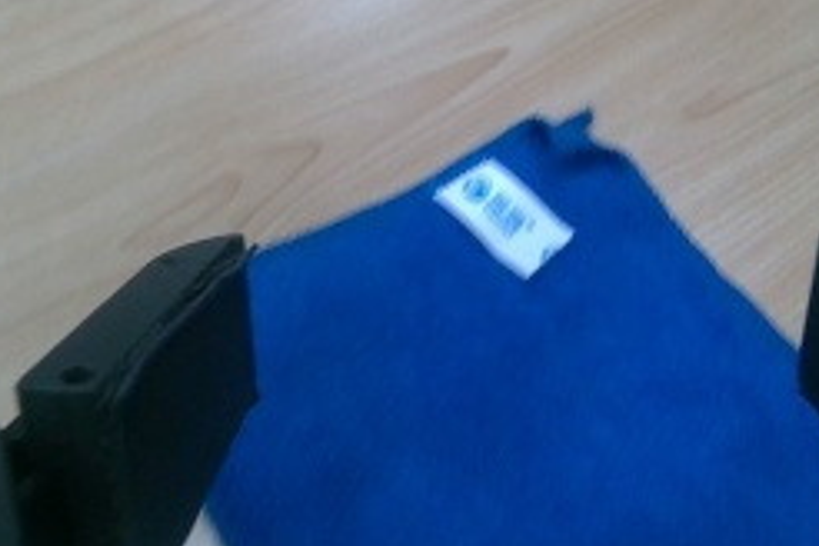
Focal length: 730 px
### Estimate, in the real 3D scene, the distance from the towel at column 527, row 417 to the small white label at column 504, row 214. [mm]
56 mm

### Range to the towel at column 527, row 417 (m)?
0.180 m

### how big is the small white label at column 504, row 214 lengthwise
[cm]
3.4 cm

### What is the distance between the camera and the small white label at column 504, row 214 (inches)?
7.9 in

